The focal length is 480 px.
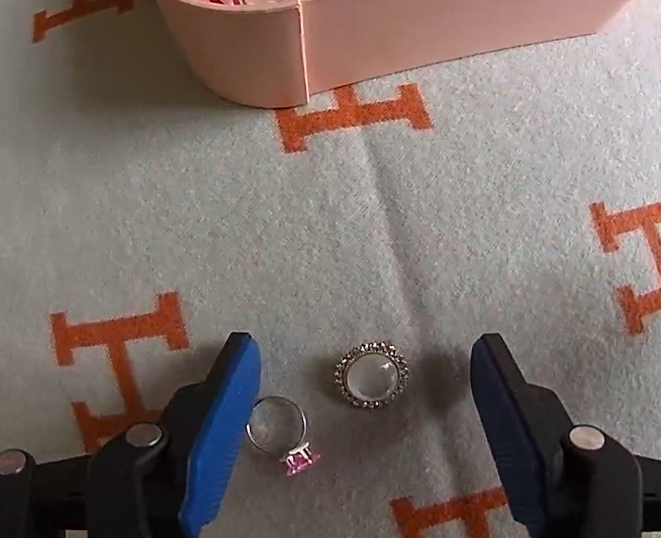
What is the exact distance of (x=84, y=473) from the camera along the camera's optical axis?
0.243 feet

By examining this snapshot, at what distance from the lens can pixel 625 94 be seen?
13.9cm

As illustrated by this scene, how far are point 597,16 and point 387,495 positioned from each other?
0.169m

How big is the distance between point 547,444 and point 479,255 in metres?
0.068

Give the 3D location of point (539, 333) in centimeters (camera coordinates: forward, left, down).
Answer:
(13.0, -6.1, 2.0)

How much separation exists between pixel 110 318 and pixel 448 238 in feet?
0.335

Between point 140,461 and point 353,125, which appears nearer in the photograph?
point 140,461

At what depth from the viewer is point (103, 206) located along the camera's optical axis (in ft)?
0.443

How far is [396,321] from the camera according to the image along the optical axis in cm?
13.0

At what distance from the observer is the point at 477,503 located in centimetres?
12.4

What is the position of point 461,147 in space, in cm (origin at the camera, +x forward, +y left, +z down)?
(13.6, -4.0, -3.6)

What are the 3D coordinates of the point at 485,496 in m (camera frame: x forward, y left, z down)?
(0.124, -0.044, 0.068)

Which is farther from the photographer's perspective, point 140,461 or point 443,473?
point 443,473

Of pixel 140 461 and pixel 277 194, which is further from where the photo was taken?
pixel 277 194

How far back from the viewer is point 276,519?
0.124 meters

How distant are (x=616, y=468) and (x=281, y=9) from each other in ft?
0.361

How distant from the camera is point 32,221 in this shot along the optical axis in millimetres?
135

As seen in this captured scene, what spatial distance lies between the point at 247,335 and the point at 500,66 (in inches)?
4.55

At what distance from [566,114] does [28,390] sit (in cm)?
19.8

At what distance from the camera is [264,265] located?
0.133 meters

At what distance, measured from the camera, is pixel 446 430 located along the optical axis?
0.415 feet
